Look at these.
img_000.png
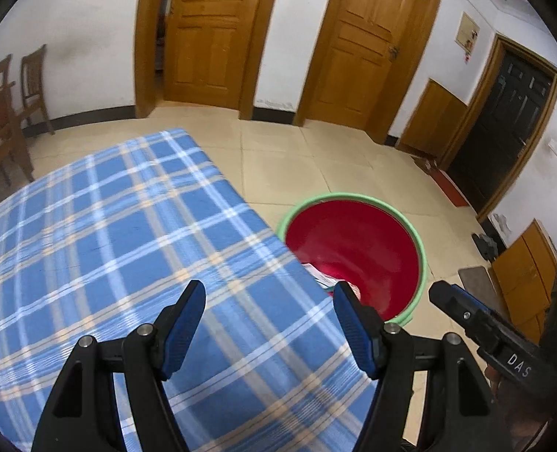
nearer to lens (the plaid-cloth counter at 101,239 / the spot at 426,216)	The plaid-cloth counter at 101,239
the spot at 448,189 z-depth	1.84 m
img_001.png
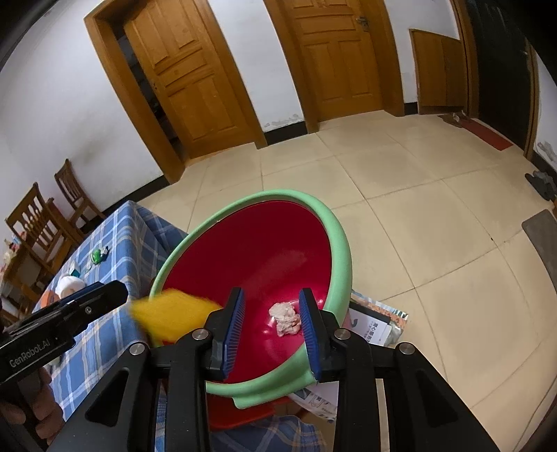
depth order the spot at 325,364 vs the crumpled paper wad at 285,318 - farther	The crumpled paper wad at 285,318
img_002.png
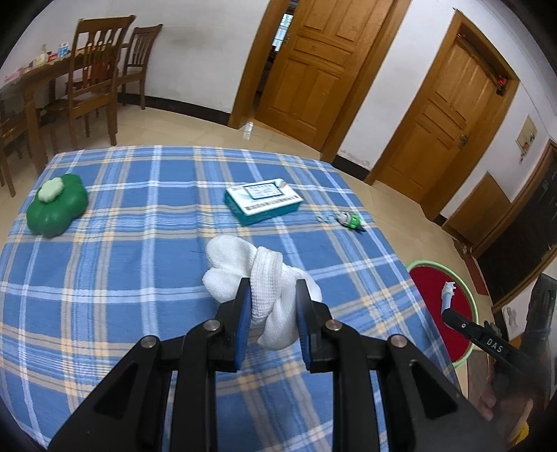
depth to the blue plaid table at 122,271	0.16 m
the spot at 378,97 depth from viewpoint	1.30 m
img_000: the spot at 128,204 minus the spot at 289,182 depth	-1.02 m
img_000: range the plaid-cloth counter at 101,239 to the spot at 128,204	0.06 m
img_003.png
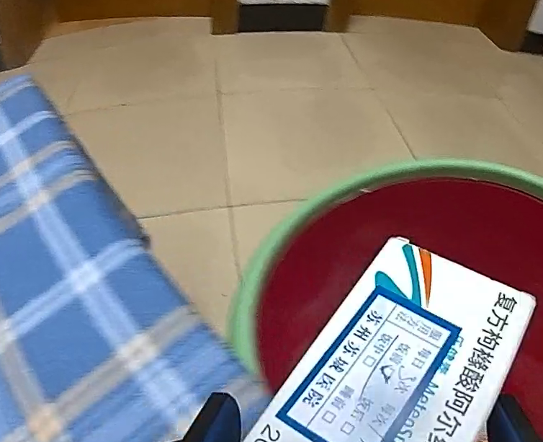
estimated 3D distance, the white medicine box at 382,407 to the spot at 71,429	0.11 m
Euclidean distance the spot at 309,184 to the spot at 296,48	0.76 m
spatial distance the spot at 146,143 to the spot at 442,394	1.17 m
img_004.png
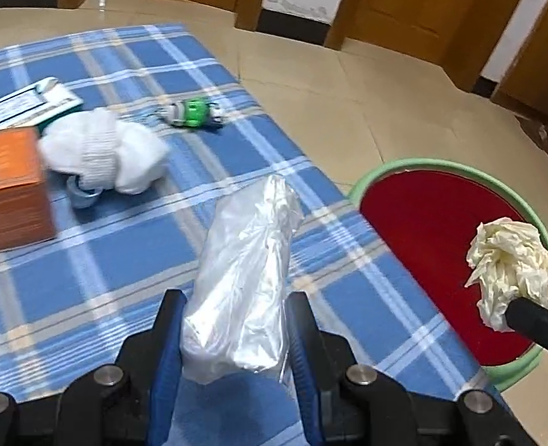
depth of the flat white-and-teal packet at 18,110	0.22 m
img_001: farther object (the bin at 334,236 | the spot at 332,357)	The bin at 334,236
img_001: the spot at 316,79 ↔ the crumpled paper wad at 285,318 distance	1.90 m
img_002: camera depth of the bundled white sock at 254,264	0.12 m
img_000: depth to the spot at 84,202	0.23 m
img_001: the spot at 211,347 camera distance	0.07 m
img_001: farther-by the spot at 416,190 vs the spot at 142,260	0.53 m
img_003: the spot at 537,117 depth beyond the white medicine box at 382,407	1.31 m
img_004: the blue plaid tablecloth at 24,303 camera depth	0.17 m
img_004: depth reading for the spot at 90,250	0.20 m
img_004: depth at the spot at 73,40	0.32 m
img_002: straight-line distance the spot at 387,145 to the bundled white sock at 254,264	1.89 m
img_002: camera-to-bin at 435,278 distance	0.38 m
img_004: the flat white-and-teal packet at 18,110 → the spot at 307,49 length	1.72 m
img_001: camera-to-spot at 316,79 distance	1.47 m
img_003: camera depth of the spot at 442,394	0.09 m
